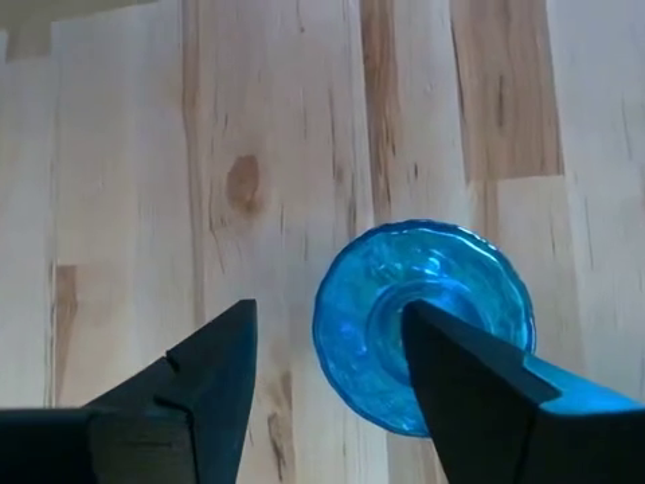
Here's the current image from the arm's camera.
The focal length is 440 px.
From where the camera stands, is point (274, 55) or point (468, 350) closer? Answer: Point (468, 350)
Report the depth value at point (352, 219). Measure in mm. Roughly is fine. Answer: Around 210 millimeters
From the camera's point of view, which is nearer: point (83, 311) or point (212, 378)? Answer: Point (212, 378)
